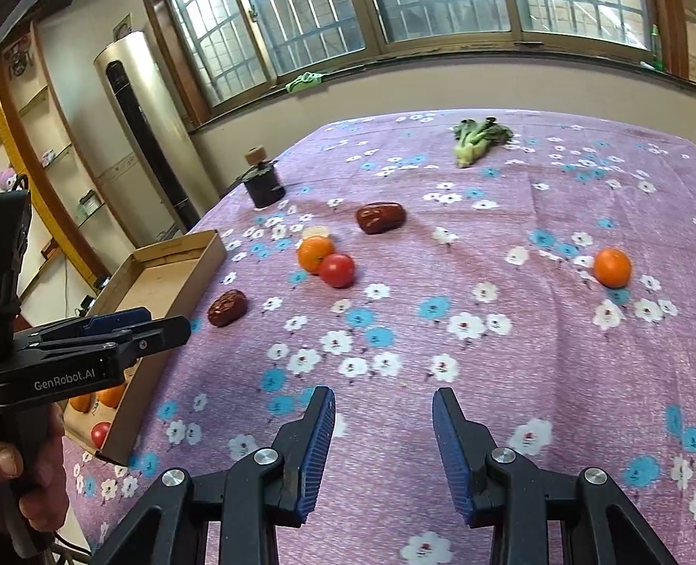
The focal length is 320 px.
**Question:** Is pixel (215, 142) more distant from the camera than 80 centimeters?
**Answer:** yes

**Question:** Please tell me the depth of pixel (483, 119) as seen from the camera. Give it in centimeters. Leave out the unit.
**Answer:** 52.2

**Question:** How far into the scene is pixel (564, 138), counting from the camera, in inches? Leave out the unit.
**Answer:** 15.7

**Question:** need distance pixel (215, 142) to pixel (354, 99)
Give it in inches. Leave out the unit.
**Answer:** 42.5

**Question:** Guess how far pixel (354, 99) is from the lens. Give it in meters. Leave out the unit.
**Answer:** 1.314

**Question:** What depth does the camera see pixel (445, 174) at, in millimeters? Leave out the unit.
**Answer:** 382

